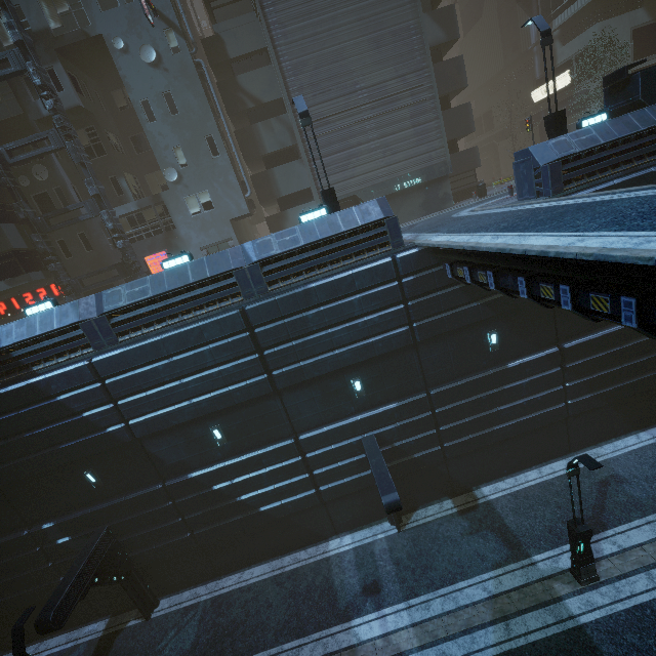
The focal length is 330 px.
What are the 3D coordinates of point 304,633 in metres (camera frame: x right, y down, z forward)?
(-0.87, 11.58, 12.41)

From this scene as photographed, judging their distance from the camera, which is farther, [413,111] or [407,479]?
[413,111]

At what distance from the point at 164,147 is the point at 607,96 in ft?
80.9

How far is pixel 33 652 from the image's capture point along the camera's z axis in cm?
1519

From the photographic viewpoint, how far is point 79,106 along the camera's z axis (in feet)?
67.1

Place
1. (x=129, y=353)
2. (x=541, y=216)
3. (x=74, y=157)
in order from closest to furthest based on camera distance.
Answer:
(x=541, y=216) → (x=129, y=353) → (x=74, y=157)

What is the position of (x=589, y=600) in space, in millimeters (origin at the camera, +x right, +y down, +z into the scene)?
(8577, 8913, 10742)

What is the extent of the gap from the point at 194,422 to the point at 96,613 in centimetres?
1146

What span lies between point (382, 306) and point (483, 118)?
48633 millimetres

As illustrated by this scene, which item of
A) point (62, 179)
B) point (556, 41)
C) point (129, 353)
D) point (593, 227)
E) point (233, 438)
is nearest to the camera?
point (593, 227)

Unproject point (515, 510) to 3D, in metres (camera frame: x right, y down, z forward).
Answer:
(8.13, 7.95, 14.25)

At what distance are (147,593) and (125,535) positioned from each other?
309 centimetres

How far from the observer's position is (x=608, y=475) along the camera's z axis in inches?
568

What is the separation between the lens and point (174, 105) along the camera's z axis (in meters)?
21.0

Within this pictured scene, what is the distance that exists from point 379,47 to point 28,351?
79.2 ft

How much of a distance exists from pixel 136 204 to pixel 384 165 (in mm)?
16868

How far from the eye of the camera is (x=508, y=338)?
13.9 metres

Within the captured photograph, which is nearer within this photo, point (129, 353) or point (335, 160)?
point (129, 353)

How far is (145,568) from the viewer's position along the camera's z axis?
15203 mm

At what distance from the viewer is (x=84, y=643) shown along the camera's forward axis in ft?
48.6

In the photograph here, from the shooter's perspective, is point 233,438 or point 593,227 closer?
point 593,227

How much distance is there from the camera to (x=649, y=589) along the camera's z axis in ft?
34.5

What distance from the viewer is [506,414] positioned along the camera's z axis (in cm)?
1470
